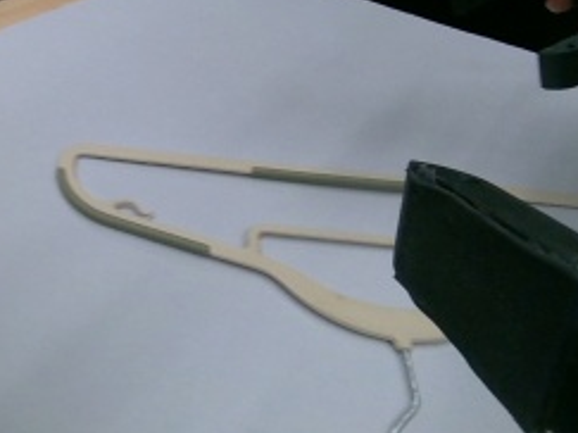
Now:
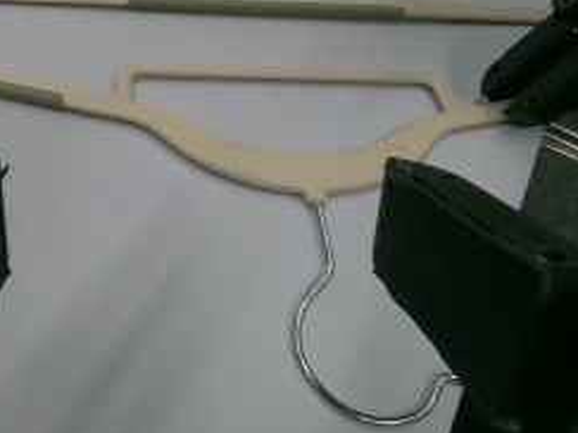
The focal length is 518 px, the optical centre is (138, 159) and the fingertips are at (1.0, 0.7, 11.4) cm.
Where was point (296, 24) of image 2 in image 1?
[385, 198]
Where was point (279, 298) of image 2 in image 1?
[373, 423]
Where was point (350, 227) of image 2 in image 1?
[432, 371]
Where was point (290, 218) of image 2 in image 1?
[381, 360]
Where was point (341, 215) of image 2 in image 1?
[424, 361]
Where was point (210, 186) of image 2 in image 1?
[318, 329]
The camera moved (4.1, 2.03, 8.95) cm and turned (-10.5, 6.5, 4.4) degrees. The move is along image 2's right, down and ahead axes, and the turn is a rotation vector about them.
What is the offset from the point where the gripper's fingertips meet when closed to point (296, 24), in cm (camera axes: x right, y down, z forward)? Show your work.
In image 1: (385, 198)
Lens distortion: small
Corrected for the turn = (385, 198) rotated by (10.5, -6.5, -4.4) degrees = (316, 87)
Disparity in y = 87 - 24 = 63 px
Pixels from centre = 87 - 159 = -72 px
Depth = (focal length * move down - pixels from centre * move ahead) / disparity = (518 * 2.03 - (-72) * 8.95) / 63 = (1051.54 - (-644.4)) / 63 = 1695.94 / 63 = 26.9 cm
Right of the camera = (x - centre x) * depth / focal length = (296 - 138) * 26.9 / 518 = 8.2 cm
Down from the camera = (y - centre y) * depth / focal length = (24 - 159) * 26.9 / 518 = -7.0 cm
From the fingertips = (right, down, depth) - fingertips = (8.2, -7.0, 26.9) - (1.0, 0.7, 11.4) = (7.2, -7.7, 15.5) cm
Would closing now pinch that exact spot? no
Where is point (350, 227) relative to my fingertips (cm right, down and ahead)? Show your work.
In image 1: (432, 371)
Lens distortion: small, but there's too little parallax to triangulate reliably
Estimated depth ~ 19.5 cm
Right of the camera = (x - centre x) * depth / focal length = (350 - 138) * 19.5 / 518 = 8.0 cm
Down from the camera = (y - centre y) * depth / focal length = (227 - 159) * 19.5 / 518 = 2.6 cm
From the fingertips = (right, down, depth) - fingertips = (8.0, 2.6, 19.5) - (1.0, 0.7, 11.4) = (7.0, 1.9, 8.1) cm
Would closing now pinch that exact spot? no
